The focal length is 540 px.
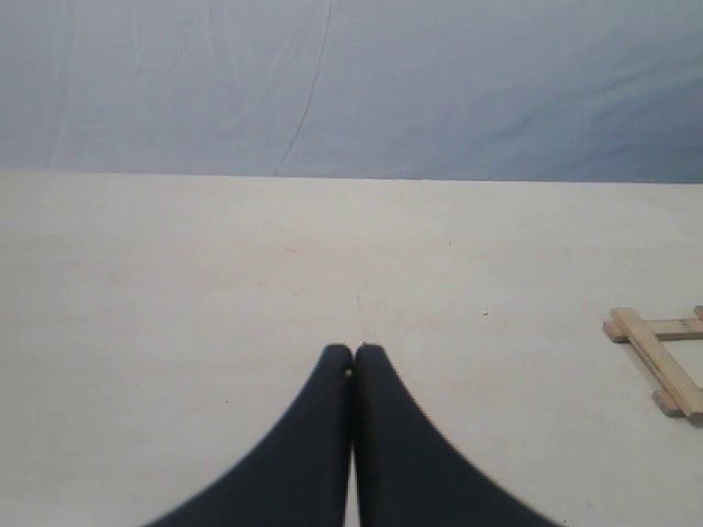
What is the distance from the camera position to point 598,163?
816mm

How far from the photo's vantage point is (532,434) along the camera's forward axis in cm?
34.6

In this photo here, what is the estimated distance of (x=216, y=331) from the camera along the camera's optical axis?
0.42m

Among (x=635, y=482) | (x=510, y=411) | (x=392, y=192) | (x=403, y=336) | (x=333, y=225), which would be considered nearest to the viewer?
(x=635, y=482)

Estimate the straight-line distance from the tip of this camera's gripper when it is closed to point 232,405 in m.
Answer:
0.26

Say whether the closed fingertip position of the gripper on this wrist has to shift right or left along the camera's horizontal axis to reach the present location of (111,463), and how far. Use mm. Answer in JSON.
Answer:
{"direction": "left", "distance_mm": 139}

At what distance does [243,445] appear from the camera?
330 millimetres

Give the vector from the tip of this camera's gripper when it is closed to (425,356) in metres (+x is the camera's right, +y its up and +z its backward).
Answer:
(0.055, -0.056, -0.287)

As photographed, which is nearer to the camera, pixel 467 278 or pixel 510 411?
pixel 510 411

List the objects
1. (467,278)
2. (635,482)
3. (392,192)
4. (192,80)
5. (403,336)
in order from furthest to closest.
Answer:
1. (192,80)
2. (392,192)
3. (467,278)
4. (403,336)
5. (635,482)

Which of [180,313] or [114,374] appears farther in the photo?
[180,313]

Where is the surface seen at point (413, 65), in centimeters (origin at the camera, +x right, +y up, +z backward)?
(8.9, 24.1, -75.3)

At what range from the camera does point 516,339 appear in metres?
0.43

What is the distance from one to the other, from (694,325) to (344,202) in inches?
14.21

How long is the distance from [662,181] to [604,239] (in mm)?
340

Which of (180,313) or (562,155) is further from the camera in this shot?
(562,155)

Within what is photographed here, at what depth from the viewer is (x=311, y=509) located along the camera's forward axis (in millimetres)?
60

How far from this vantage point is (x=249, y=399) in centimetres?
36.3

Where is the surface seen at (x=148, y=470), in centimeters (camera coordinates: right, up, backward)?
(-11.5, -13.3, -31.3)

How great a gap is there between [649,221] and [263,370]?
0.48m

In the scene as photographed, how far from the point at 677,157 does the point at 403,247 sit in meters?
0.52

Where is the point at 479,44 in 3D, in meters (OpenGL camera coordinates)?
(0.177, 0.266, -0.743)

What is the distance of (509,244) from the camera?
0.56 metres

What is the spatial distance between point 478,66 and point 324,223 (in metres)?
0.35

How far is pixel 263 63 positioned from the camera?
743mm

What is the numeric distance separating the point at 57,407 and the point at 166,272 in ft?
0.53

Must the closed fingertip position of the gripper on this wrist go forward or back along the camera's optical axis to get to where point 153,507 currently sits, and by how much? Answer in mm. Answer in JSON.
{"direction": "forward", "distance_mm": 174}
